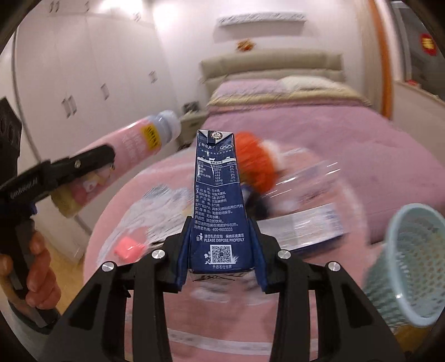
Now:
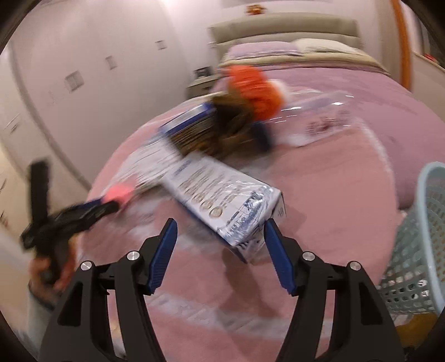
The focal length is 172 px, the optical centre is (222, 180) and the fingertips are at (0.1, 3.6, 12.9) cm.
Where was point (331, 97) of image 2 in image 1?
[319, 164]
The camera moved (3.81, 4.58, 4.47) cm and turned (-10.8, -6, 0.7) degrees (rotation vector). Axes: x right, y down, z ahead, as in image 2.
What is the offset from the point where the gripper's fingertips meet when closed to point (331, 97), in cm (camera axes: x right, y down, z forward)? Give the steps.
Match in image 1: (319, 164)
Lens distortion: too large to triangulate
Depth ≈ 17.2 cm
Right of the camera ≈ 14.3 cm
Down from the camera ≈ -10.9 cm
Offset = (right, down, depth) - fingertips = (14.3, -10.9, 17.2) - (0.1, 3.6, 12.9) = (14.2, -14.5, 4.3) cm
Between the fingers? no
